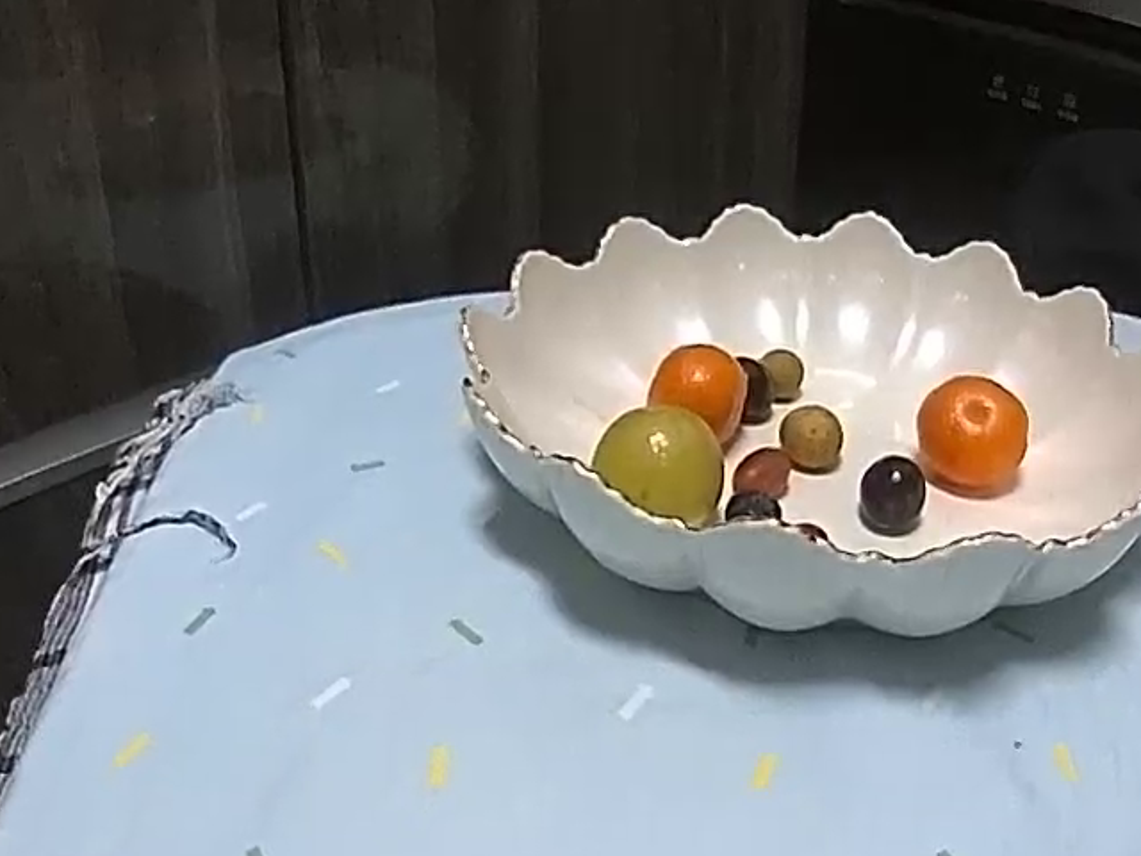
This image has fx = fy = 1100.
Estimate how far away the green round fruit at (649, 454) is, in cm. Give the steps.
Physical size ≈ 4.5 cm
Endpoints: (601, 438), (723, 479)
Size in the image = √((723 − 601)² + (479 − 438)²) = 129 px
Distance = focal length × physical size / size in the image = 1100 × 4.5 / 129 = 38.4 cm
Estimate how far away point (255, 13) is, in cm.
53.4
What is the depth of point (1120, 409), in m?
0.410
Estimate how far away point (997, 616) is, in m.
0.375
